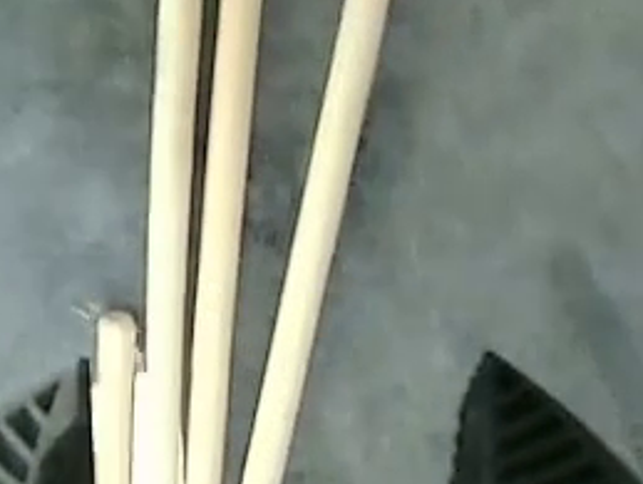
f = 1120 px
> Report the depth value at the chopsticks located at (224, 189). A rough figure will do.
16cm
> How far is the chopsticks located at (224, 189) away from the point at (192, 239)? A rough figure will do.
1cm
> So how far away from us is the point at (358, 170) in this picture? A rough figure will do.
16cm
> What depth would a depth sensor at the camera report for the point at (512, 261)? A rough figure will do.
17cm
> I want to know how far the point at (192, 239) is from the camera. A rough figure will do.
16cm
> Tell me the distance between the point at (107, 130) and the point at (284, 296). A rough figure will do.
4cm
